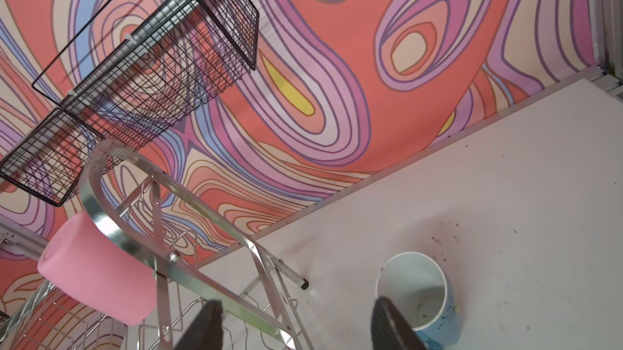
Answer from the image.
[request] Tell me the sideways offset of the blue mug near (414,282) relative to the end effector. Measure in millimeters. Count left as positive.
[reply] -162
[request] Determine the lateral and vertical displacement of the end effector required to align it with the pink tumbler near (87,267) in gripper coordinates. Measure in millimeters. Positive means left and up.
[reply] [+182, -134]
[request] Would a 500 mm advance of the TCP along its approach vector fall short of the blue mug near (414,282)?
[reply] Nope
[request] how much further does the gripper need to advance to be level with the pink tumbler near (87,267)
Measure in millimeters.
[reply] 140
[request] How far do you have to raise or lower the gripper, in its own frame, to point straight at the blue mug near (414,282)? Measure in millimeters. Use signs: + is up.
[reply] -243
